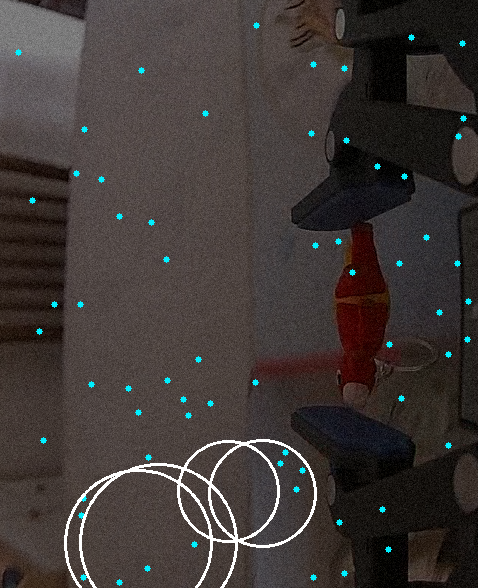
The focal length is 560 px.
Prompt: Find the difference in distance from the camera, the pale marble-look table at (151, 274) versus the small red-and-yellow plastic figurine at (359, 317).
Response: 40.3 centimeters

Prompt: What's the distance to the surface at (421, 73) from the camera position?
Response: 35.3 centimeters

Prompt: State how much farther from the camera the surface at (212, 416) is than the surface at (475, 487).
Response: 41.7 centimeters

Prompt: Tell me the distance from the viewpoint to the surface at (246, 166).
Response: 46.9 centimeters

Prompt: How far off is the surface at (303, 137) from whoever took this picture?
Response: 42.7 centimeters

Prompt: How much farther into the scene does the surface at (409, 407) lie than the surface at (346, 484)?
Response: 23.3 centimeters

